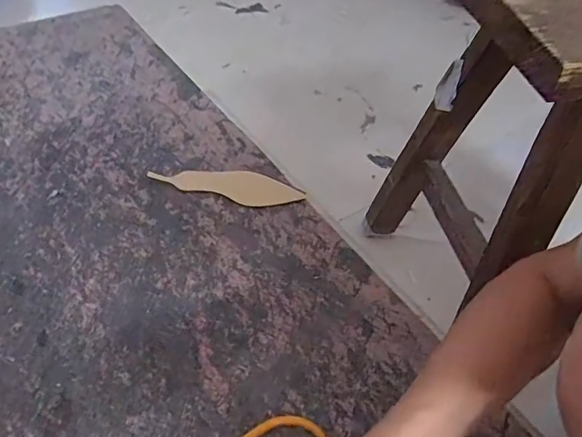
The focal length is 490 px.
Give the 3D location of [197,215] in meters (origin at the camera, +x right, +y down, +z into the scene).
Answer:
(-0.154, -0.006, 0.800)

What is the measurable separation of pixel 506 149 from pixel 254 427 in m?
0.792

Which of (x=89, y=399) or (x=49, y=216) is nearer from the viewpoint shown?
(x=89, y=399)

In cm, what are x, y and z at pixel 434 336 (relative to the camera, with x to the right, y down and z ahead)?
(19.9, 16.3, 67.2)

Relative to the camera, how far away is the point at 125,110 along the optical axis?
3.181 ft

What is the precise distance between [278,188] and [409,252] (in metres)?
0.242

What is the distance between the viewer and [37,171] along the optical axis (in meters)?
0.841

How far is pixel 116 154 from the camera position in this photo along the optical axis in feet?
2.889

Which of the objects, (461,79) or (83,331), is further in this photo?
(83,331)

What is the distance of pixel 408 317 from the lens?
0.695 m

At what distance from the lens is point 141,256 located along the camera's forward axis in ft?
2.404

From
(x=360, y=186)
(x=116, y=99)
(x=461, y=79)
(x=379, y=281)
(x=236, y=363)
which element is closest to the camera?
(x=461, y=79)

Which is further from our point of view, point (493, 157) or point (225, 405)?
point (493, 157)

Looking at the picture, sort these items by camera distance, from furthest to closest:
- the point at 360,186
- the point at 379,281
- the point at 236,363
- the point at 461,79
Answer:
the point at 360,186 > the point at 379,281 > the point at 236,363 > the point at 461,79

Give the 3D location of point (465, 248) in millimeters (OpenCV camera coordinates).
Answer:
(207, 35, 576)

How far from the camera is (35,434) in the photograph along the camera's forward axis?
1.822 feet

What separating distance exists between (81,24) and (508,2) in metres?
1.140

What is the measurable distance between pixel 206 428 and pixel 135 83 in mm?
743

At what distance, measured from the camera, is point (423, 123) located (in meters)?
0.613

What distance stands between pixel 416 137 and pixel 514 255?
0.209m

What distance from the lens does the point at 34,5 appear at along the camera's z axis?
1450 mm

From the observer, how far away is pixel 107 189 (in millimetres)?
821

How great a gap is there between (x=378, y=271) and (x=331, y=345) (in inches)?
5.76
